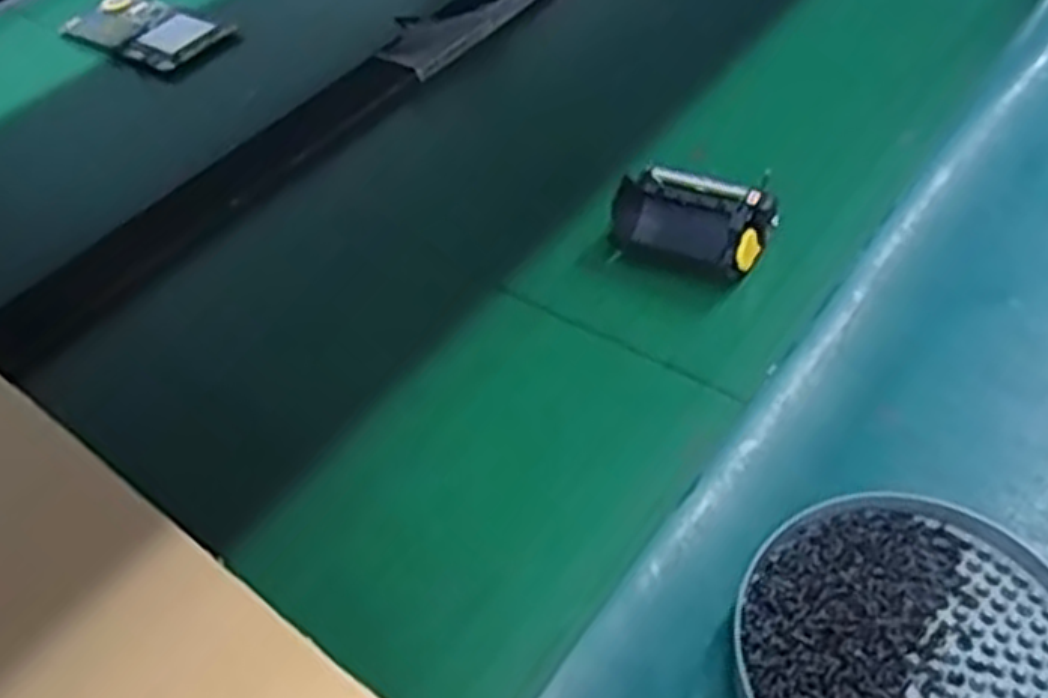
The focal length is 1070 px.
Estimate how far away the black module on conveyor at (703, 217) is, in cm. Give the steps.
Edges: (614, 196), (768, 240)
Real size: about 7.9 cm
Size in the image = sqrt((768 - 614)^2 + (240 - 196)^2) = 160 px
Distance = focal length * real size / size in the image = 1070 * 7.9 / 160 = 52.8 cm
